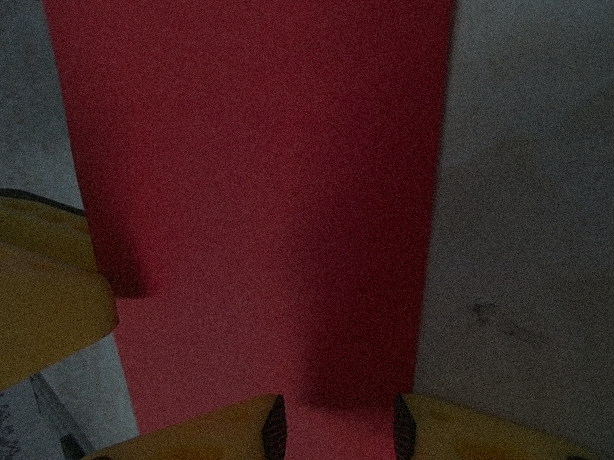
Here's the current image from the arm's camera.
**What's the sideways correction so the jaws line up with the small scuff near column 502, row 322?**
right 2.8 cm

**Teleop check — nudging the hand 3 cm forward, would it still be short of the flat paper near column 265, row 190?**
no

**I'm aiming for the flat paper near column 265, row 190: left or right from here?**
left

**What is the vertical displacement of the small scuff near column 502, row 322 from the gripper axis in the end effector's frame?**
up 3.0 cm

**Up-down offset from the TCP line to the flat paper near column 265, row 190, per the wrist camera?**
up 4.7 cm

